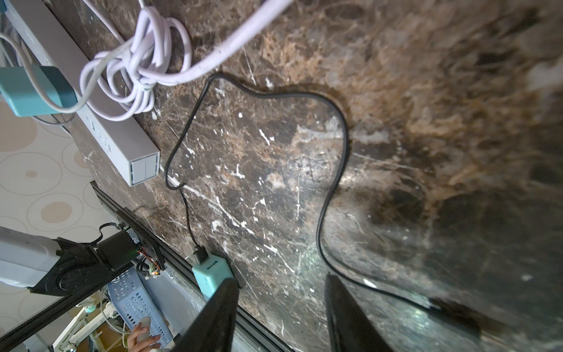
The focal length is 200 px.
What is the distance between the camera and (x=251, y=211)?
0.508 feet

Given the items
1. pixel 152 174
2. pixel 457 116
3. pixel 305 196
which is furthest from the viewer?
pixel 152 174

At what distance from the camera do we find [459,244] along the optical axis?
7.9cm

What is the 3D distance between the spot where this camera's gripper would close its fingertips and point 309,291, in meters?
0.068

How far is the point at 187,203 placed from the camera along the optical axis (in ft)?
0.738

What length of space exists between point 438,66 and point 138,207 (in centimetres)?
44.7

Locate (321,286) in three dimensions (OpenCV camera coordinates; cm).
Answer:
(2.9, 7.4, 14.0)

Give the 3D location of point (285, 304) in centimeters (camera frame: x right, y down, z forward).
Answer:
(0.4, 11.2, 18.1)

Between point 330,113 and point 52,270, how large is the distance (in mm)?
495

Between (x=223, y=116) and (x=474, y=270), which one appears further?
(x=223, y=116)

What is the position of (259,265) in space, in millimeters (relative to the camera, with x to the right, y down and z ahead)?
(-20, 77, 181)

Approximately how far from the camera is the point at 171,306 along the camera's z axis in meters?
0.573

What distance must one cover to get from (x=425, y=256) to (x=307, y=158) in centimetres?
6.8

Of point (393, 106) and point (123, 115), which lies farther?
point (123, 115)

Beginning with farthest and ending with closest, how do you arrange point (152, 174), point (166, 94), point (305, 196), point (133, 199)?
1. point (133, 199)
2. point (152, 174)
3. point (166, 94)
4. point (305, 196)

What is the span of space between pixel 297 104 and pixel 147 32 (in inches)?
4.41

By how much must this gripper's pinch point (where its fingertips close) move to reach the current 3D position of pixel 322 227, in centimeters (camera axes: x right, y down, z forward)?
(2.5, -2.1, 2.3)

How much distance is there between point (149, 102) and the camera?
175mm

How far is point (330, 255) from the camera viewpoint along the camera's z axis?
0.403 feet

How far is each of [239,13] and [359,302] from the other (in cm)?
16.7

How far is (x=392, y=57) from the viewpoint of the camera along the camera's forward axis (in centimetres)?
6.9

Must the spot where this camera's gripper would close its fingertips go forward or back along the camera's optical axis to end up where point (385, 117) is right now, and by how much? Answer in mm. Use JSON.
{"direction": "back", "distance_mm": 18}

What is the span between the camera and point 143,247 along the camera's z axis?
1.357ft

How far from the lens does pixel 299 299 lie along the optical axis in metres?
0.163

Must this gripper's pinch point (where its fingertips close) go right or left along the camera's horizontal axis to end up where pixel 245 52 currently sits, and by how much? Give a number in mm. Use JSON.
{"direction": "left", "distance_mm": 19}

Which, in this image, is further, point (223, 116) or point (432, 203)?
point (223, 116)

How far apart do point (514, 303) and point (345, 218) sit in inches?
2.66
